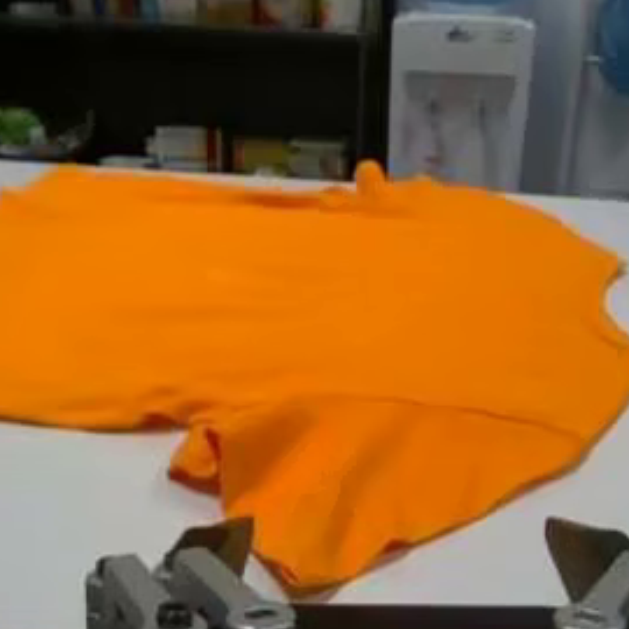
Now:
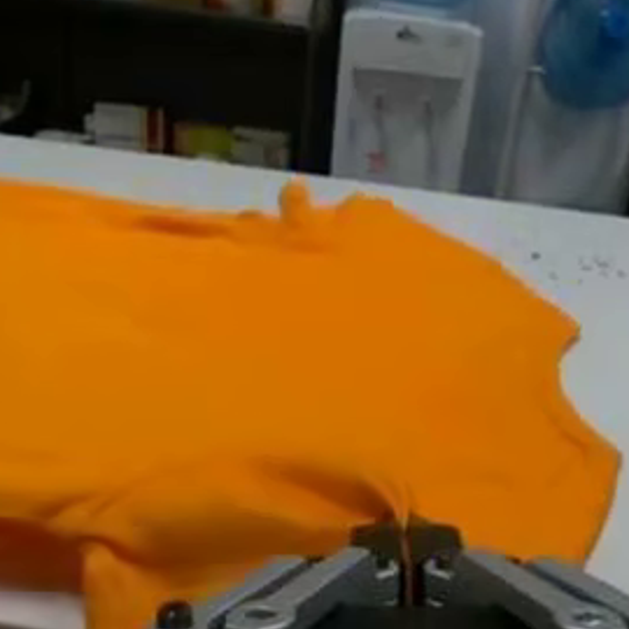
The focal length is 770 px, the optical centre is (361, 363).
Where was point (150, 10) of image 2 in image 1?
[204, 31]
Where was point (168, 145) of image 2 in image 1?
[227, 163]
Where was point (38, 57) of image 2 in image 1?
[100, 86]
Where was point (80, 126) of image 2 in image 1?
[142, 150]
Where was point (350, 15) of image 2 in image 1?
[400, 19]
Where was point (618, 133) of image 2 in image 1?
out of view
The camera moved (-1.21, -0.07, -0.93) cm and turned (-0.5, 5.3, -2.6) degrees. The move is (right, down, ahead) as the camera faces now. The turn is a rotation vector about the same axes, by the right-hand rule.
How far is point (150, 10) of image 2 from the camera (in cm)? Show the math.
In image 1: (204, 31)
Lens distortion: small
Corrected for the turn = (204, 31) rotated by (0.5, -5.3, 2.6) degrees = (143, 7)
Shift in x = 143 - 150 = -7 px, too small to triangulate
Depth ≈ 178.2 cm
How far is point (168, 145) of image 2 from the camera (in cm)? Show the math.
In image 1: (227, 163)
Lens distortion: small
Corrected for the turn = (227, 163) rotated by (0.5, -5.3, 2.6) degrees = (161, 144)
Shift in x = 161 - 168 = -7 px, too small to triangulate
Depth ≈ 204.5 cm
